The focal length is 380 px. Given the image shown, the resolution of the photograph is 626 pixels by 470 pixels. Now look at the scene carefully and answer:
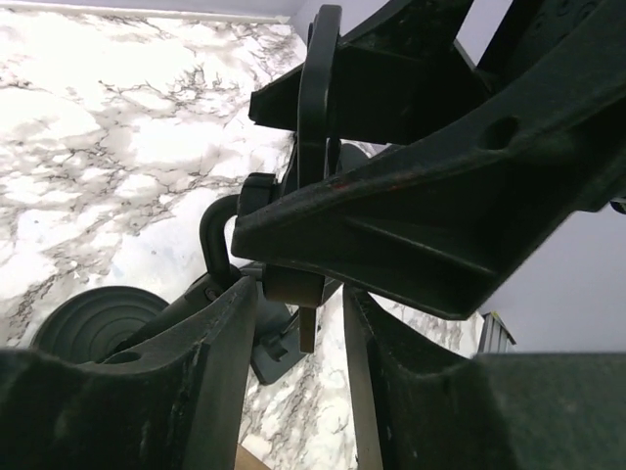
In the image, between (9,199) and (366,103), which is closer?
(366,103)

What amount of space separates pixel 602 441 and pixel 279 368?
368 millimetres

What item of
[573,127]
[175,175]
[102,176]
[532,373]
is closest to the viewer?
[532,373]

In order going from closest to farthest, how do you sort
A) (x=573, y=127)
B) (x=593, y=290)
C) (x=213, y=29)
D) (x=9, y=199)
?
1. (x=573, y=127)
2. (x=9, y=199)
3. (x=213, y=29)
4. (x=593, y=290)

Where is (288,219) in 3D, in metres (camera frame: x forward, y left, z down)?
(0.111, 0.008, -0.006)

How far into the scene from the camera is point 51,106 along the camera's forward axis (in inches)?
12.92

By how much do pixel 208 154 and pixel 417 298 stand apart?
369mm

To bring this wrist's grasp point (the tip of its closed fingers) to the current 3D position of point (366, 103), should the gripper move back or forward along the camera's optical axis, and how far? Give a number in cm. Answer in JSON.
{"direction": "forward", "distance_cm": 2.1}

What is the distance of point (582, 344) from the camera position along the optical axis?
77.6 centimetres

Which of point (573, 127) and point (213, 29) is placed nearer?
point (573, 127)

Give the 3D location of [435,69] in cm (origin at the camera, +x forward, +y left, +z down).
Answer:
(16.1, -5.1, -7.2)

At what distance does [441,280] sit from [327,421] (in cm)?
32.7

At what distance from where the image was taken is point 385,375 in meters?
0.057

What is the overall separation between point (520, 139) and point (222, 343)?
0.268 ft

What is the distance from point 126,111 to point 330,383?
0.357 metres

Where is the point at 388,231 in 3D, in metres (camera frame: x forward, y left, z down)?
(0.111, -0.021, -0.002)

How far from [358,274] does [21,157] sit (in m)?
0.306

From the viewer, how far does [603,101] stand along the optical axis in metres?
0.072

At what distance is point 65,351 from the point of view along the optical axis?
9.93 inches

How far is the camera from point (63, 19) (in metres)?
0.372

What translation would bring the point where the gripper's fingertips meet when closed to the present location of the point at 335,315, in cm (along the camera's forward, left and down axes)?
(32.7, -3.0, 7.6)

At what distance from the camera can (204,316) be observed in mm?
102

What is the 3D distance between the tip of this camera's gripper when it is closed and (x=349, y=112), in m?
0.083

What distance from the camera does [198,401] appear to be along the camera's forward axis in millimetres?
74

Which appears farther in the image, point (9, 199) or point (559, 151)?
point (9, 199)

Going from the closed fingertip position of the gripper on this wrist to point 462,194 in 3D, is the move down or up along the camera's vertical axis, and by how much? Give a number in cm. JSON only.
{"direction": "up", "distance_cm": 3.1}

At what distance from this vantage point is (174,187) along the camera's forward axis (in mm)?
384
